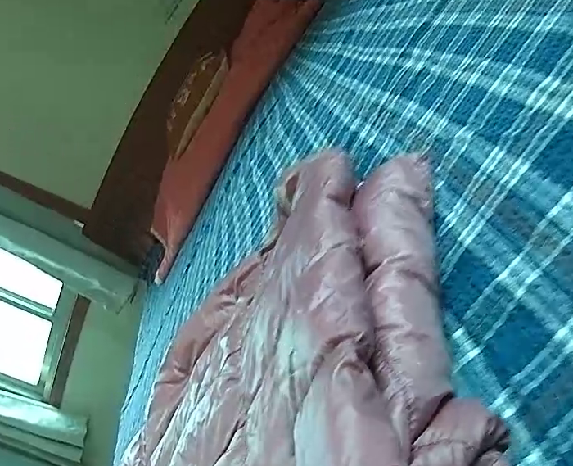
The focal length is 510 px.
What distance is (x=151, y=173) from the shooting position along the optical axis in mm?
1902

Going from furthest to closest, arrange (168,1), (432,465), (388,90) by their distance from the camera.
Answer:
1. (168,1)
2. (388,90)
3. (432,465)

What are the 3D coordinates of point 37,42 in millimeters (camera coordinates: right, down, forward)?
(-1038, -826, 1775)

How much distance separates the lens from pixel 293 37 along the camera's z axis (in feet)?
4.38

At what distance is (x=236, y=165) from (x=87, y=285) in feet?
3.93

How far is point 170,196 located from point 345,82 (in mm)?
1219

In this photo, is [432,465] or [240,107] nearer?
[432,465]

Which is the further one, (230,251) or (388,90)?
(230,251)

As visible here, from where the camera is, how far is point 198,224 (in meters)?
1.25

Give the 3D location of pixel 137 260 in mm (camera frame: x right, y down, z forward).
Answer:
(-609, 86, 2003)

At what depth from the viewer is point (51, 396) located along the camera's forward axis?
233.7 cm

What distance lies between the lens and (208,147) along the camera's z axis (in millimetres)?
1460

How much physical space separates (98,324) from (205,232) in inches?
57.09

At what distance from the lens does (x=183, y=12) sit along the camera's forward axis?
5.866 feet

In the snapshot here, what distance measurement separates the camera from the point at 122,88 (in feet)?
6.15

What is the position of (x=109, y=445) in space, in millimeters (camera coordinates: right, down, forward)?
(-994, 1043, 2399)

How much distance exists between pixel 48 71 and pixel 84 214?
626 mm

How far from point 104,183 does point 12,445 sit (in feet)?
4.81

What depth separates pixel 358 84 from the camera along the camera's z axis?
406mm

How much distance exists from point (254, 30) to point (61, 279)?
1.19m

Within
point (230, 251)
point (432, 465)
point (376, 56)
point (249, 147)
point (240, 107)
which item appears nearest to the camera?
point (432, 465)

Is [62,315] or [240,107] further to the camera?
[62,315]

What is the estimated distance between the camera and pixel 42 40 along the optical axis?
1779 millimetres
